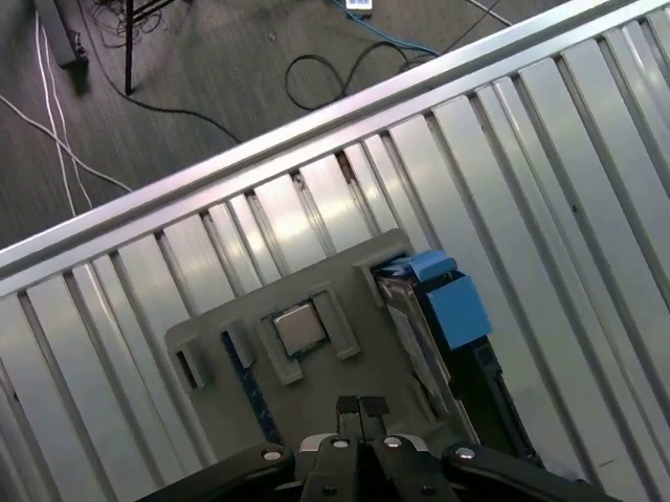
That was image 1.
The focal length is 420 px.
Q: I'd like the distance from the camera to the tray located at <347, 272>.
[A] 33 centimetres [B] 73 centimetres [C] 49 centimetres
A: A
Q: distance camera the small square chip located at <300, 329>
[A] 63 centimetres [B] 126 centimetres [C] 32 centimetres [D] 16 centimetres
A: C
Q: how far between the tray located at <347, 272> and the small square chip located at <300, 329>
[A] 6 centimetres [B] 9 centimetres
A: A
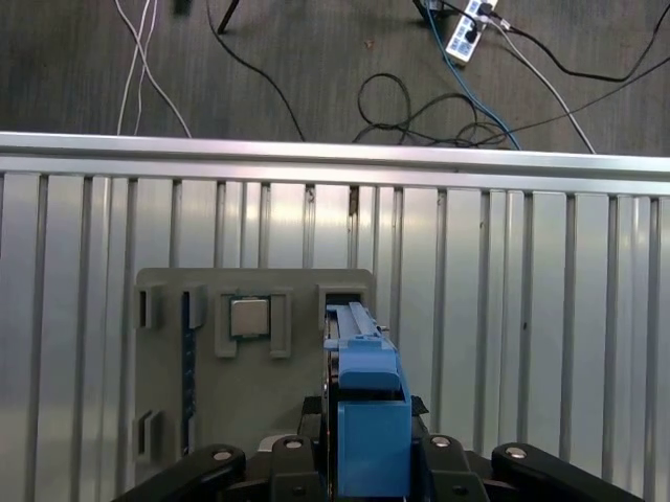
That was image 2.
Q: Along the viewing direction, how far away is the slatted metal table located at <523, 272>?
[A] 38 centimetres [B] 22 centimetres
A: A
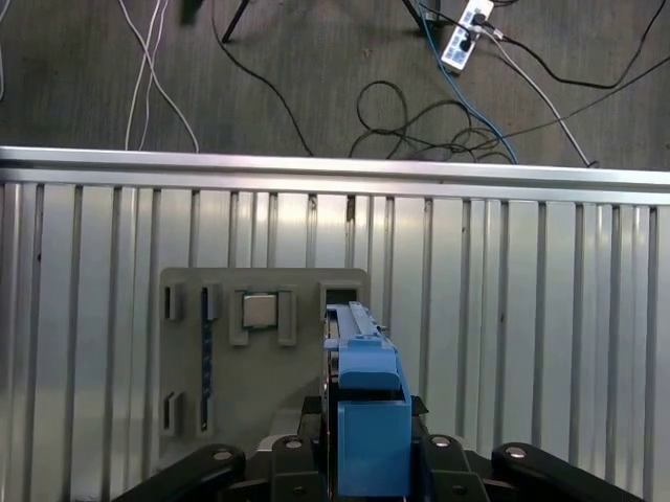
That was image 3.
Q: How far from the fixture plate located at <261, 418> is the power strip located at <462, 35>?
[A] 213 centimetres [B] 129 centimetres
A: B
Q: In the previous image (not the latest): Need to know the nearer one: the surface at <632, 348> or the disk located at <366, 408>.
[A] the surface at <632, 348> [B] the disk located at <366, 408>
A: B
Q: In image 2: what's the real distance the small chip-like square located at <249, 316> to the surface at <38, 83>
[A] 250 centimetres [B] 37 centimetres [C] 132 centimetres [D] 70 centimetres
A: C
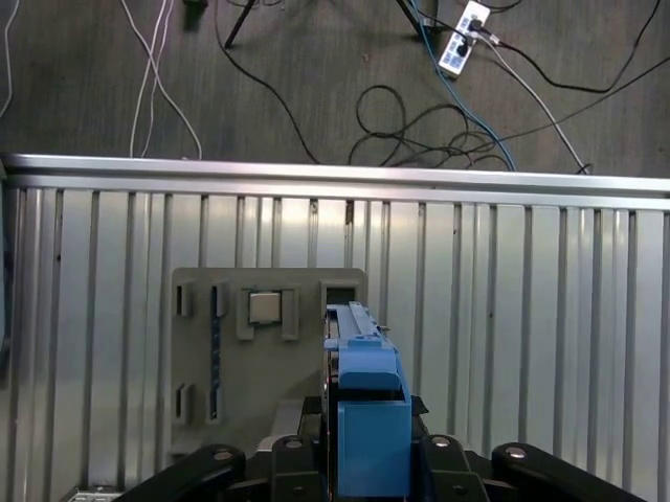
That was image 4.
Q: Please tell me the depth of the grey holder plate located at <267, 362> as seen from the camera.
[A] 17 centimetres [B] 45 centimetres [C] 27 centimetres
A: B
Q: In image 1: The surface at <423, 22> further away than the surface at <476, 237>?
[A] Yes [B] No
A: A
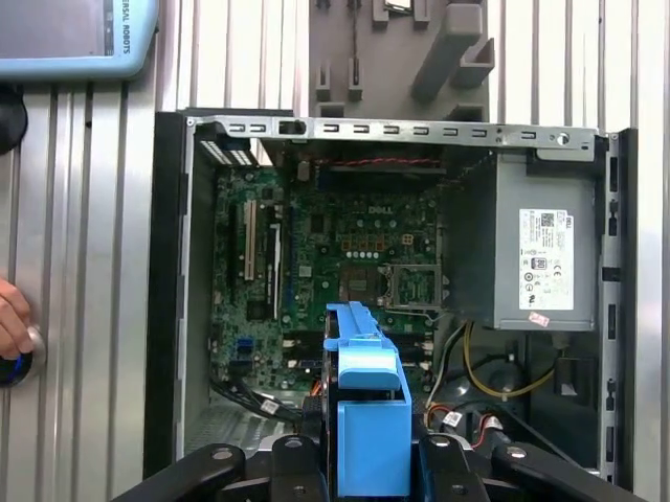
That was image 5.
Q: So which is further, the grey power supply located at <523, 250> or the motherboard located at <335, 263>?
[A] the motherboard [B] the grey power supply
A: A
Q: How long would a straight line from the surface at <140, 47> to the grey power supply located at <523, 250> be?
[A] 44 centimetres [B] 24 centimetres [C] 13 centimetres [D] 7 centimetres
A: A
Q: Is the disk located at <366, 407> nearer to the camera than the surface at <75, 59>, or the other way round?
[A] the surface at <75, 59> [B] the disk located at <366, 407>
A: B
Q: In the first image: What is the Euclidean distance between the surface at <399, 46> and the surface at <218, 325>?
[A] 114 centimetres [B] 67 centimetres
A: A
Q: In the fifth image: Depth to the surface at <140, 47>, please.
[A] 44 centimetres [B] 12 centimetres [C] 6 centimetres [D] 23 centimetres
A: A
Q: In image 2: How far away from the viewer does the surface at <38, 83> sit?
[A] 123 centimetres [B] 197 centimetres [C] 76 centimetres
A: A
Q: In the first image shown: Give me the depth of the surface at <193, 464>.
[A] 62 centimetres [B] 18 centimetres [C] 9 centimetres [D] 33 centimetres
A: D
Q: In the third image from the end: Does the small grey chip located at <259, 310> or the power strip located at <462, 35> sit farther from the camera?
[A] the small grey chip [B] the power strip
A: B
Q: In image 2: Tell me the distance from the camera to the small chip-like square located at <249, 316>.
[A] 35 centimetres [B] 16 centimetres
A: A
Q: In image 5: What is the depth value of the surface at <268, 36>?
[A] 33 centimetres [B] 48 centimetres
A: B
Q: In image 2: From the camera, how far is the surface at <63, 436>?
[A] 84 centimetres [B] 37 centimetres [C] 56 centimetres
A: B
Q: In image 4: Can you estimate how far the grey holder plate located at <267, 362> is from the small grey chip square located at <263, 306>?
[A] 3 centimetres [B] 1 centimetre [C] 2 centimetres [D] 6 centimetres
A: D
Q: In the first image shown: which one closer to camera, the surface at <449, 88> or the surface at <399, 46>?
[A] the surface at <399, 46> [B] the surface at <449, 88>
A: B
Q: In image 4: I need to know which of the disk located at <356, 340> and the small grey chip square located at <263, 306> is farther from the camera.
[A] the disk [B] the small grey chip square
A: B
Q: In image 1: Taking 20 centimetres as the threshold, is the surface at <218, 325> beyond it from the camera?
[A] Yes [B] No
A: A
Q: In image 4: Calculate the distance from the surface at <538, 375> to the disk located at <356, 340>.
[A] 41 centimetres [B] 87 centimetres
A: A
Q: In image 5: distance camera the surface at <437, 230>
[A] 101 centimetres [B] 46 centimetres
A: B
